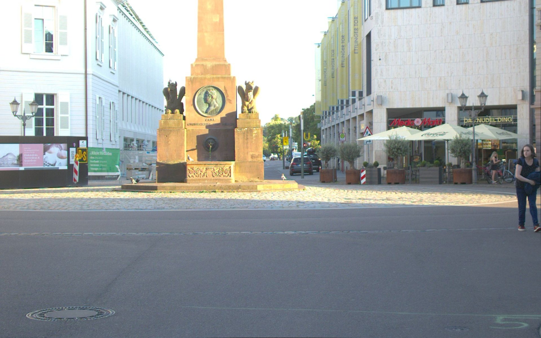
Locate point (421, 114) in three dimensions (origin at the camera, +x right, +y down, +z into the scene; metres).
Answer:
(10.25, -3.38, 64.73)

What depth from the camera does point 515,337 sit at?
25.7ft

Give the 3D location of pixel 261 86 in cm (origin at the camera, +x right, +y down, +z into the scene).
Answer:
(-24, -272, 3338)

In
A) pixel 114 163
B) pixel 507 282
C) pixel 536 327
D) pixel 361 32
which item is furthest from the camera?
pixel 361 32

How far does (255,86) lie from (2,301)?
80.1 feet

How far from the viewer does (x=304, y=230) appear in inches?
719

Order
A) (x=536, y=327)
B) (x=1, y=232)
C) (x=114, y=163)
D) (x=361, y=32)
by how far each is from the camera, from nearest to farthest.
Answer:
(x=536, y=327), (x=1, y=232), (x=114, y=163), (x=361, y=32)

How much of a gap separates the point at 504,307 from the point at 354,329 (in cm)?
193

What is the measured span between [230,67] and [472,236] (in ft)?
57.2

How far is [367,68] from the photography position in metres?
64.7

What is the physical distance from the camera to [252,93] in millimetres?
33761

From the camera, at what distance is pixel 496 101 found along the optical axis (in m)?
56.2

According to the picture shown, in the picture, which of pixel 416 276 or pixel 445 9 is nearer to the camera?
pixel 416 276

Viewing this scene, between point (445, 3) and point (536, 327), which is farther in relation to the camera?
point (445, 3)

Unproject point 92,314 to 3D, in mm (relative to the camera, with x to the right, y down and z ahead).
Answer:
(-1579, 1325, 8649)

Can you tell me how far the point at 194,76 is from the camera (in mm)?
33029

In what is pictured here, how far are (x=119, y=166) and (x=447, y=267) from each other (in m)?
41.1

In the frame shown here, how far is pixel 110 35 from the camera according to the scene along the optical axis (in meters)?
63.1

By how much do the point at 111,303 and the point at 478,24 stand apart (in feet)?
165

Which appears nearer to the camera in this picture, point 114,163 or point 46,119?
point 114,163

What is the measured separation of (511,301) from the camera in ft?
32.5

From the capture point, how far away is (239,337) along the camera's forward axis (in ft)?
25.5

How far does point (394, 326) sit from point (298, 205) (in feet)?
53.8
